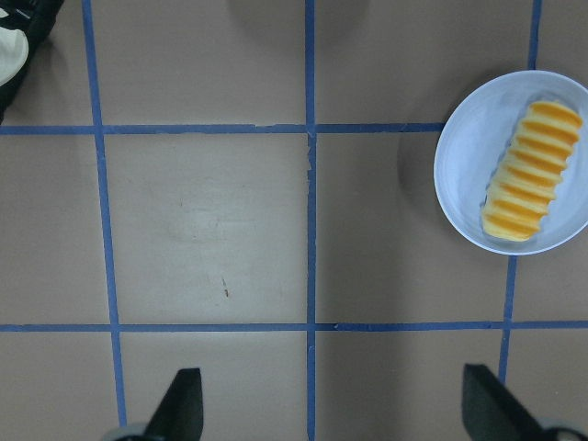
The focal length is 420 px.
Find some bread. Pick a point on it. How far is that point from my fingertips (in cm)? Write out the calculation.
Where the fingertips would meet: at (329, 374), depth ≈ 16.0 cm
Bread: at (532, 169), depth ≈ 44.5 cm
Ahead = object depth - fingertip depth = 44.5 - 16.0 = 28.5 cm
Right of the fingertips ≈ 23.4 cm
Down from the fingertips ≈ -11.1 cm
Straight-line distance = √(ahead² + right² + down²) = √(28.5² + 23.4² + (-11.1)²) = 38.5 cm
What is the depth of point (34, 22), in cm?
43.0
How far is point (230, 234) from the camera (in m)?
0.502
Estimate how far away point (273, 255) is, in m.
0.507
